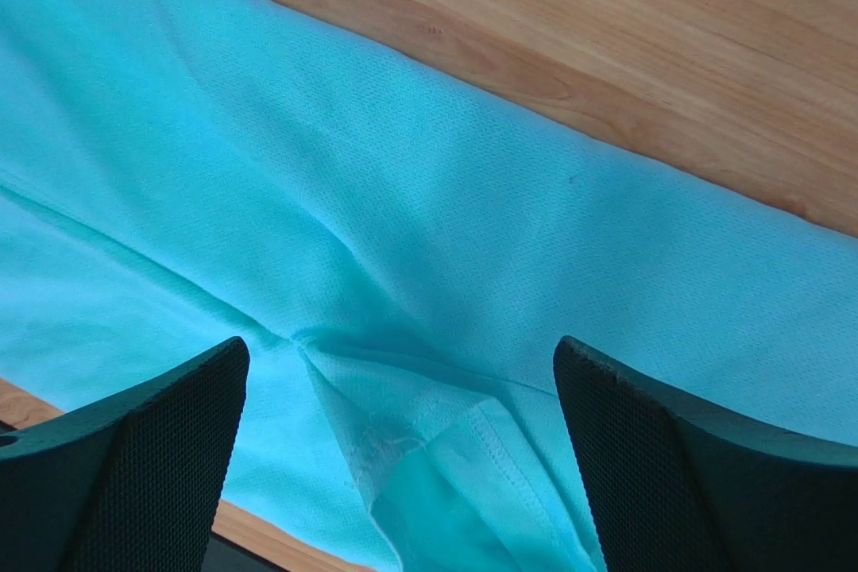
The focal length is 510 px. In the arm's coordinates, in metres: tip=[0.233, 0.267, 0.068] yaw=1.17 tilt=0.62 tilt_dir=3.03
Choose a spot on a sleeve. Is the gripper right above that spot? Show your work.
Sleeve: at (465, 477)
Where the gripper would land: (434, 287)
Error right in the picture ≈ 0.014 m
Error up in the picture ≈ -0.083 m
Picture right, in the arm's axes = (cos(yaw), sin(yaw)) = (cos(1.17), sin(1.17)) = (0.390, 0.921)
Picture up, in the arm's axes = (-sin(yaw), cos(yaw)) = (-0.921, 0.390)
Move = error right * picture right + error up * picture up = 0.014 * (0.390, 0.921) + (-0.083) * (-0.921, 0.390) = (0.082, -0.019) m
Target = tip + move = (0.233, 0.267) + (0.082, -0.019) = (0.315, 0.248) m
Length of the move = sqrt(0.082^2 + (-0.019)^2) = 0.084 m
Lined up (within 0.02 m)? 0.084 >= 0.02, so no
